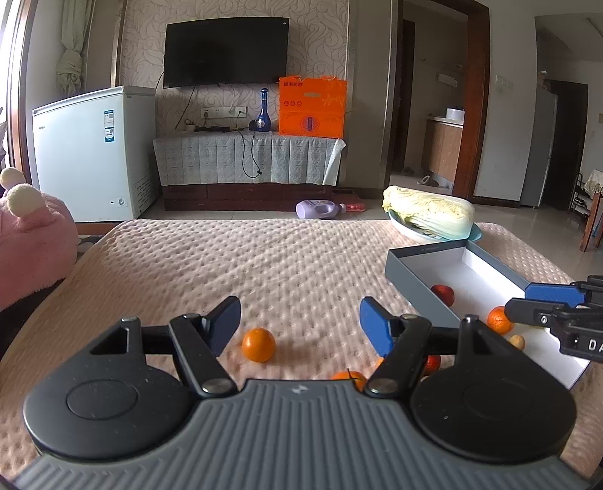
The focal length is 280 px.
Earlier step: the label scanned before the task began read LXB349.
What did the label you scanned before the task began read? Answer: The label read LXB349.
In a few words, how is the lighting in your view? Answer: Bright indoor light, mostly even
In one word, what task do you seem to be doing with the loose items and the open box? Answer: Sorting
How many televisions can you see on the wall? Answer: I can see one television on the wall.
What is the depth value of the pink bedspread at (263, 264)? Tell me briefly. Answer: I'd estimate 0.42 metres.
